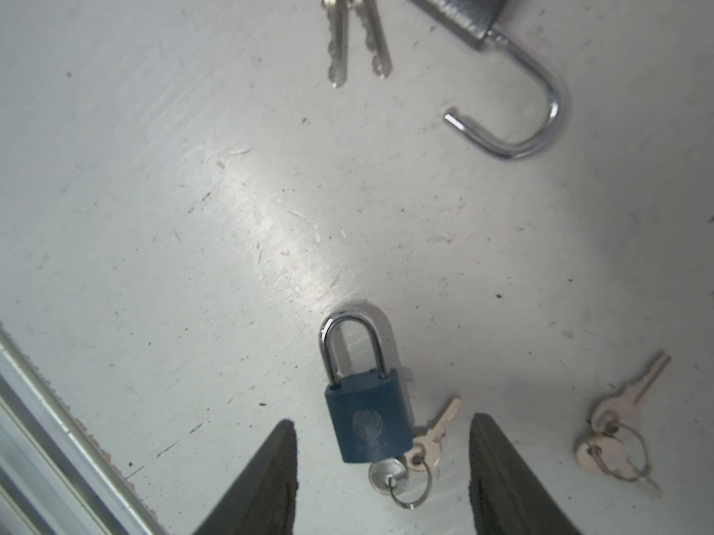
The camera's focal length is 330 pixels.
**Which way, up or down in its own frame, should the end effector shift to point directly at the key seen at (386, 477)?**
down

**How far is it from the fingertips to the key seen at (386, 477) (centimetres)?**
3.6

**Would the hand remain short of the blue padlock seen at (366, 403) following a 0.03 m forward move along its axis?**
nope

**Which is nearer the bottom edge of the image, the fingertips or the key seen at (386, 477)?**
the key seen at (386, 477)

